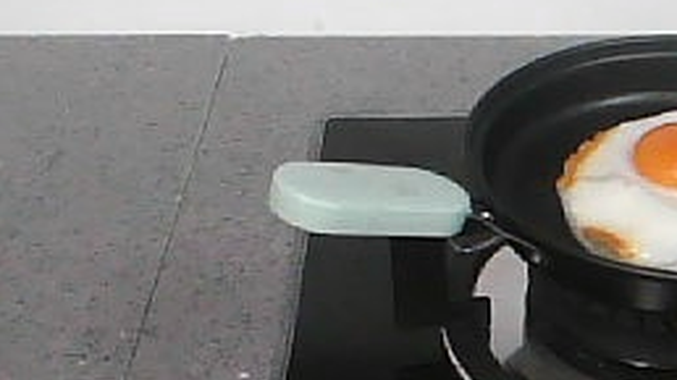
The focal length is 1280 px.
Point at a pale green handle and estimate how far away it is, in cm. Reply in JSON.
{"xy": [331, 197], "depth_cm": 37.3}
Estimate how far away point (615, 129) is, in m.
0.489
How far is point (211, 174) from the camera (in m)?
0.603
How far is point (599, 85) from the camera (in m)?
0.507
